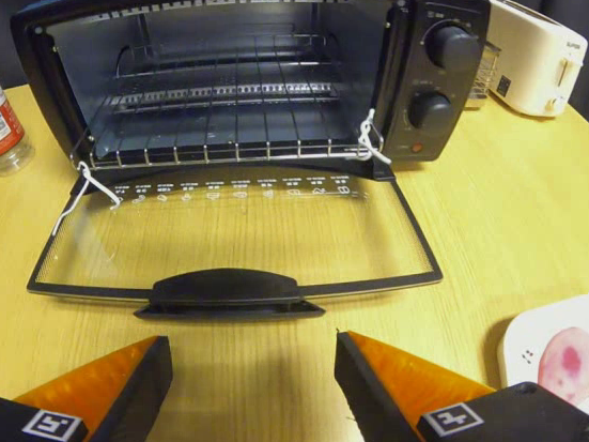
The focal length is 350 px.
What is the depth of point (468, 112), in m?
0.384
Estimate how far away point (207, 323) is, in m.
0.224
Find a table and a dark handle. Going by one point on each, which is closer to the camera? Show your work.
Table: pixel (524, 226), depth ≈ 26.1 cm
Dark handle: pixel (227, 292), depth ≈ 19.7 cm
Comparison: 19.7 < 26.1
Answer: dark handle
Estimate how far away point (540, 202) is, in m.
0.278
